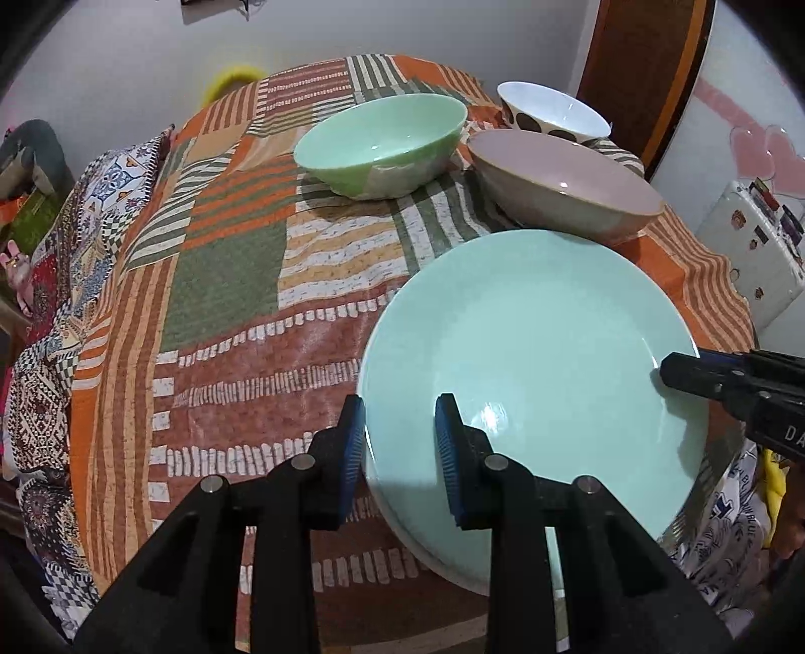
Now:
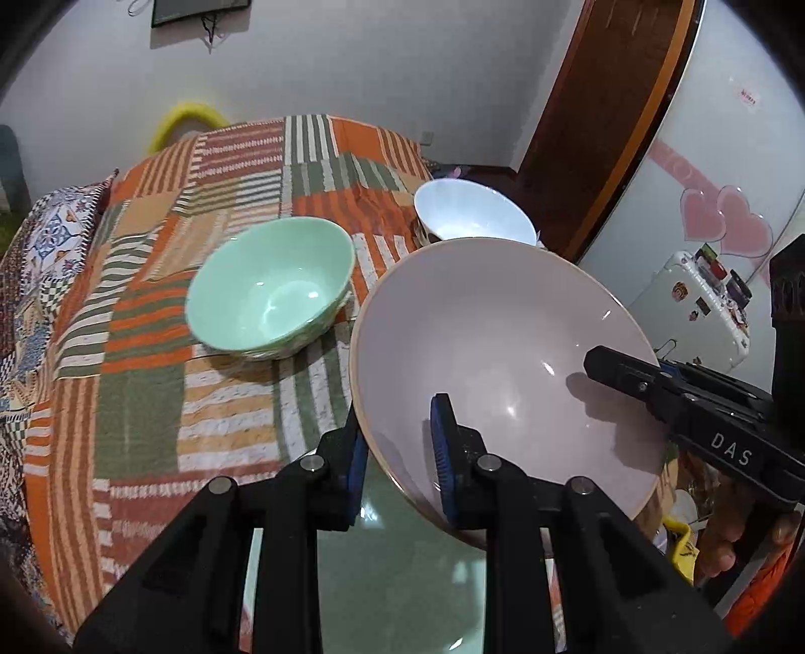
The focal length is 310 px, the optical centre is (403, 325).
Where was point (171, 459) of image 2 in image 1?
[270, 297]
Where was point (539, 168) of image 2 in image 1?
hidden
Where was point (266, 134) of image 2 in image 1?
[330, 71]
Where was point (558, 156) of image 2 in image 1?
[607, 101]
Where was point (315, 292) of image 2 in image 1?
hidden
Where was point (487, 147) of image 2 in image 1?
hidden
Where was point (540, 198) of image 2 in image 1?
hidden
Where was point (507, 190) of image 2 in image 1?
hidden
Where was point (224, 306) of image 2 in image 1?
[331, 163]
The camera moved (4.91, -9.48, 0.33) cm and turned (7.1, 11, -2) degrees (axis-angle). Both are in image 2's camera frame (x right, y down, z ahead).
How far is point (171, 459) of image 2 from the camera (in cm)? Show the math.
Match in image 1: (270, 297)
Lens distortion: too large to triangulate
Estimated depth ≈ 16.2 cm
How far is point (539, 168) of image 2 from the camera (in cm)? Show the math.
Match in image 1: hidden, so can't triangulate
Estimated depth ≈ 183.4 cm
